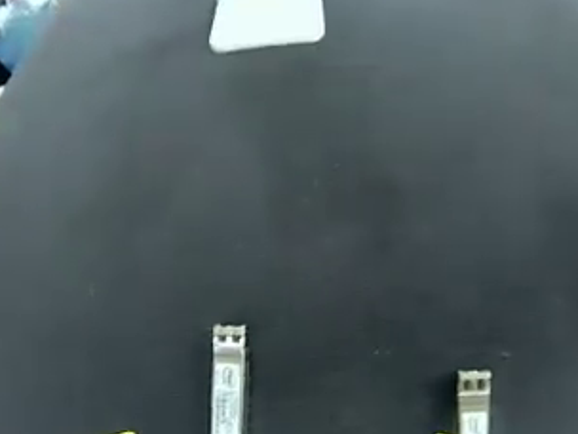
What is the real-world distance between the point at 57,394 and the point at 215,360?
0.092 metres

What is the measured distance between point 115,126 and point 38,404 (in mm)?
180

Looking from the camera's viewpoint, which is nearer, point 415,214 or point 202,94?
point 415,214

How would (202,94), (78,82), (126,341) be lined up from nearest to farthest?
(126,341) → (202,94) → (78,82)

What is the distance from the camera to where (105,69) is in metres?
0.285

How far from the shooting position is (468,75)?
0.233 metres

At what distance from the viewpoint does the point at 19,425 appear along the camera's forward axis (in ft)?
0.519

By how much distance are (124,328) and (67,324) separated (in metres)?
0.037

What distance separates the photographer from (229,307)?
178mm

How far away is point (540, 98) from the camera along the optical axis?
0.723ft

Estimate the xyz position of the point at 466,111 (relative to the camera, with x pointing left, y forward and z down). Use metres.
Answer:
(-0.105, 0.218, -0.067)

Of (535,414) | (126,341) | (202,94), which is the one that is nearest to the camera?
(535,414)

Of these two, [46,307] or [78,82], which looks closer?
[46,307]

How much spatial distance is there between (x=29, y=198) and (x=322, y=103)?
0.655ft

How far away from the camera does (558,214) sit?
0.180 meters

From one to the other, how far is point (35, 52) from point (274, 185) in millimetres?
329

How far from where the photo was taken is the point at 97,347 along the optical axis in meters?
0.176

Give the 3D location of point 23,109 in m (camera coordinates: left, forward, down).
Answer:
(0.226, 0.285, -0.105)

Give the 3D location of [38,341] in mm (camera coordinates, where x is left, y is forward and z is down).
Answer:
(138, 181, 62)

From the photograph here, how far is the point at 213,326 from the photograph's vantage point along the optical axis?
0.554 feet

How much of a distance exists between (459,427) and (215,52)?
0.272m

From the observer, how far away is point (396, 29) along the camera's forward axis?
0.262 meters

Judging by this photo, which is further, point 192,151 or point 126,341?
point 192,151
